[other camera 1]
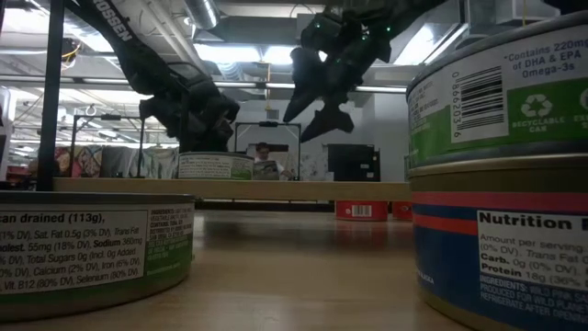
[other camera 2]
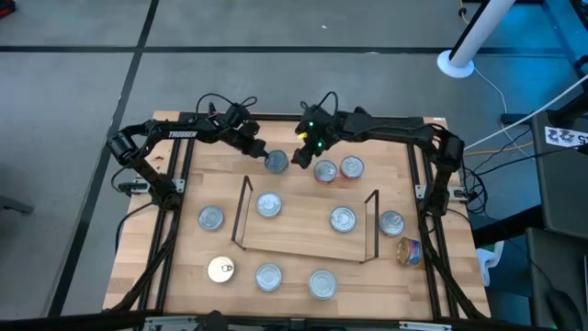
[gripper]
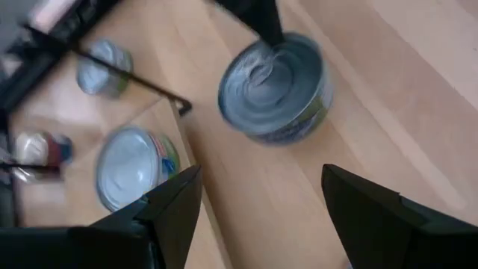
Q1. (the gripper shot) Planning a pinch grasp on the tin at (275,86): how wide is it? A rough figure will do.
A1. Around 3 in.

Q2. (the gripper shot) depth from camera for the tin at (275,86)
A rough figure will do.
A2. Around 7 in.

